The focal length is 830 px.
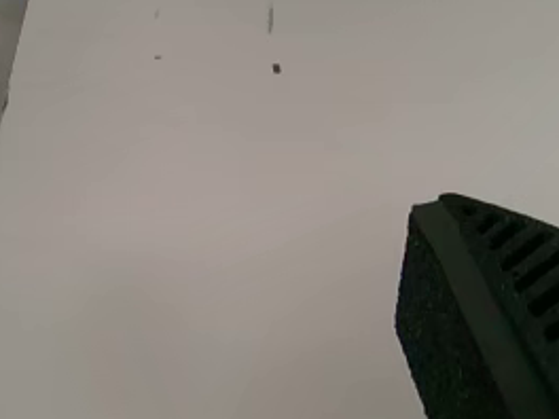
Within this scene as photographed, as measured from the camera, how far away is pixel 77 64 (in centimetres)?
39.2

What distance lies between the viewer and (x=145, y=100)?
1.250 feet

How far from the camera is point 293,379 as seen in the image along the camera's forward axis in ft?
1.004

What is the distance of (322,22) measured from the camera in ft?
1.382

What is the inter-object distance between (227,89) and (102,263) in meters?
0.109

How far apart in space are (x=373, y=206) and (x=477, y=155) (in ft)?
0.186

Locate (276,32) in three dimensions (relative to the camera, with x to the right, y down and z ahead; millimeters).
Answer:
(-2, -89, 415)

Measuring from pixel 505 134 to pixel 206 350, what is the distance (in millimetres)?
172

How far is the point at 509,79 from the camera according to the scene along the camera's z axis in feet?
1.335

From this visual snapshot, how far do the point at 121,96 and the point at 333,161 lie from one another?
0.103m

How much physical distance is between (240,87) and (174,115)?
3.5cm

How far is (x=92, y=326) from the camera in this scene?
1.020ft

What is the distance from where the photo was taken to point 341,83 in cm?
39.7

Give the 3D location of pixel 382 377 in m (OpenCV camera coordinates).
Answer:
(0.036, 0.060, 0.310)

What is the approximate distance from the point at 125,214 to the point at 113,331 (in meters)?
0.054

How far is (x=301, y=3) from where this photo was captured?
429 mm

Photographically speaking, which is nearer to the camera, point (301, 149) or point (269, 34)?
point (301, 149)

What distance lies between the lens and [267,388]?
0.304 metres

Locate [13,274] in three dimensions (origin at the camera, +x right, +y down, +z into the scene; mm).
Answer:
(-105, 26, 321)
